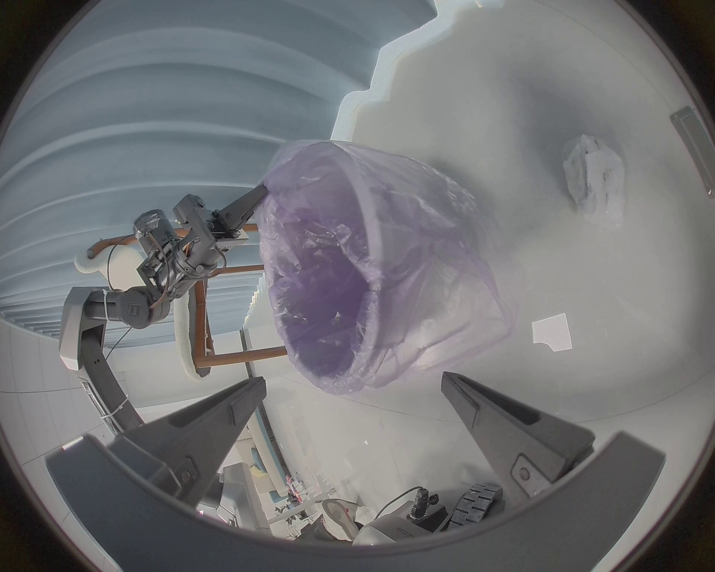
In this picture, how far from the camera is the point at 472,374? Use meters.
0.269 meters.

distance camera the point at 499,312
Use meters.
0.235 meters.

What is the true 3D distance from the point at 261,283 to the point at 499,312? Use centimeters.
148.7 centimeters.

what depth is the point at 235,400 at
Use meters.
0.065 meters.

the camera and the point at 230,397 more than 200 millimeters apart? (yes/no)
No.

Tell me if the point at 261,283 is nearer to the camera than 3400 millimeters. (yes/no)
Yes.

